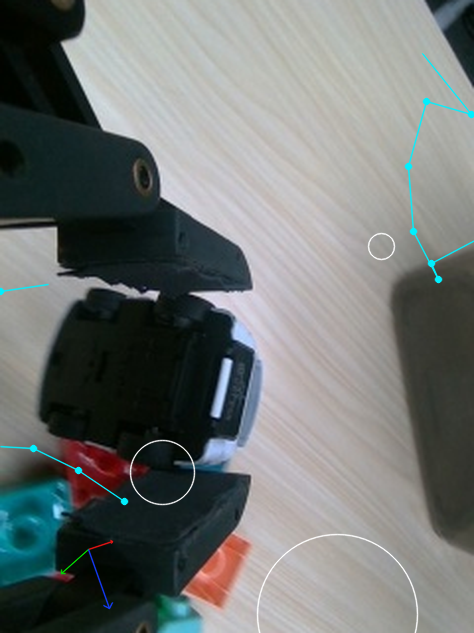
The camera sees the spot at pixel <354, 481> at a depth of 26.2 cm.
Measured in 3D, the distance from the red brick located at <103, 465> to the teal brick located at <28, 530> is 3.4 cm.
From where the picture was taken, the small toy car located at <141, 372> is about 9.7 cm away.
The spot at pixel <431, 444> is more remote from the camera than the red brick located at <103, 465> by 12.7 cm.
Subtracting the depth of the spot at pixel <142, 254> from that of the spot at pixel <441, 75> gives 31.1 cm.
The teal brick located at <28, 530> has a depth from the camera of 15.0 cm.
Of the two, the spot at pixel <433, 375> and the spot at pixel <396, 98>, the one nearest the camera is the spot at pixel <433, 375>.
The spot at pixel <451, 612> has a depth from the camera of 29.2 cm.
